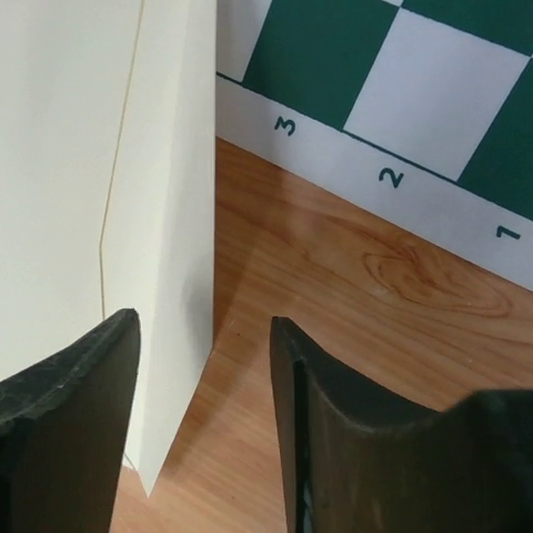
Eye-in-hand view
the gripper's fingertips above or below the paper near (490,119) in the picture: Below
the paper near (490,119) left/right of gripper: Right
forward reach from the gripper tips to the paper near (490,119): 3 centimetres
